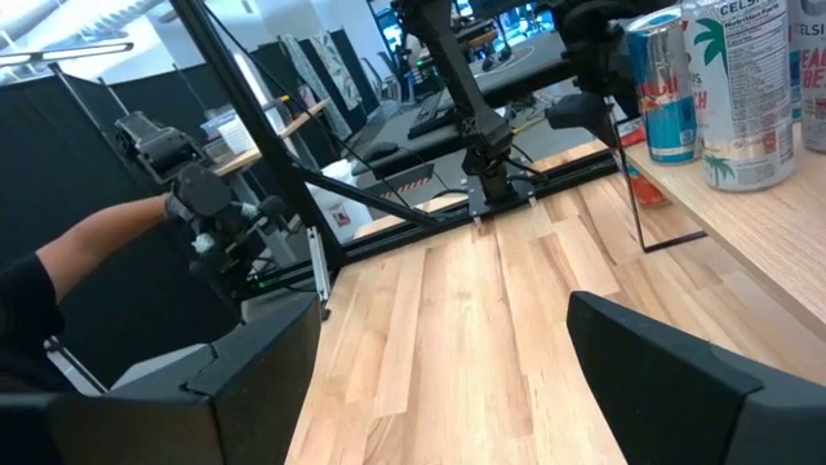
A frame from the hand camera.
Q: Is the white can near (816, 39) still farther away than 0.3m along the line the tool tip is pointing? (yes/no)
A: no
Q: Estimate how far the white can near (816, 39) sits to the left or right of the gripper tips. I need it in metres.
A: 0.275m right
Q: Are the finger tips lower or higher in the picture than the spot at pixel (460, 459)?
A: higher
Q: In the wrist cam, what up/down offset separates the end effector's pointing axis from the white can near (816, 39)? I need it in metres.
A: 0.082m up
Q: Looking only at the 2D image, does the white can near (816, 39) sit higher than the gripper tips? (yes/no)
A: yes
